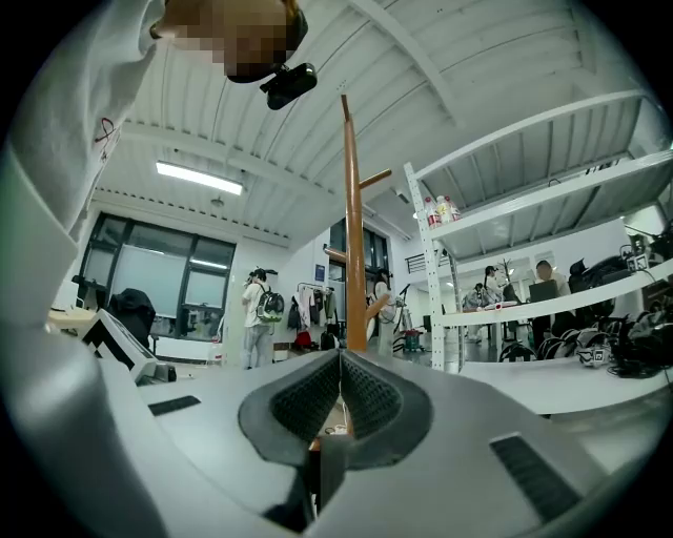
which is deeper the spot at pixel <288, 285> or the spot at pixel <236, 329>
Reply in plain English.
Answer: The more distant is the spot at pixel <288, 285>.
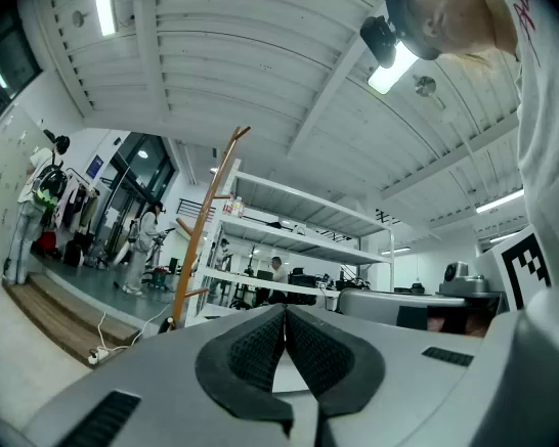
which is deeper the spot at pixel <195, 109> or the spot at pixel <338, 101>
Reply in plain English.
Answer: The more distant is the spot at pixel <195, 109>.
